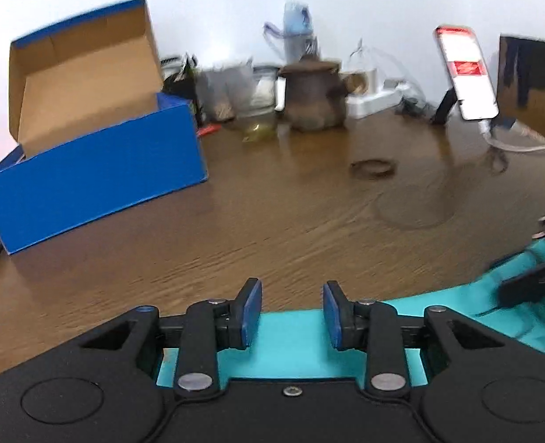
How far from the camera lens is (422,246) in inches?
9.43

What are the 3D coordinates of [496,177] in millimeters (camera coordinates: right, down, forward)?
(257, -49, 314)

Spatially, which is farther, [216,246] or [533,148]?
[533,148]

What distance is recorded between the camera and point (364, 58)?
2.697ft

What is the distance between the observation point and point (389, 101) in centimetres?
59.7

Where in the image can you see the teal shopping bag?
(289,340)

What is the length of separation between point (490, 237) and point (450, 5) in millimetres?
1053

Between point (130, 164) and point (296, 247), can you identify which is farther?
point (130, 164)

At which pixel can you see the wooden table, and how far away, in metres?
[241,234], 0.292 metres

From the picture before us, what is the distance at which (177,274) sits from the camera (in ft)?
0.840

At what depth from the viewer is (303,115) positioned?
0.511 metres

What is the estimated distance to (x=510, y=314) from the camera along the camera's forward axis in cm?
15.5

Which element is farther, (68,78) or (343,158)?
(68,78)

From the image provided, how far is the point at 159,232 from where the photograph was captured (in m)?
0.317

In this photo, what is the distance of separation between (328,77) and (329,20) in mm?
403

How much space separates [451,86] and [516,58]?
2.507 ft

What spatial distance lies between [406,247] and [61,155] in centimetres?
36.5

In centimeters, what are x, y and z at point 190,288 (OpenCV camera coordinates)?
(-6.2, 5.1, 24.0)

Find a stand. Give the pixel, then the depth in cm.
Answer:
(444,107), 45.3 cm

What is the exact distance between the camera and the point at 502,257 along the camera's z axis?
0.686 feet
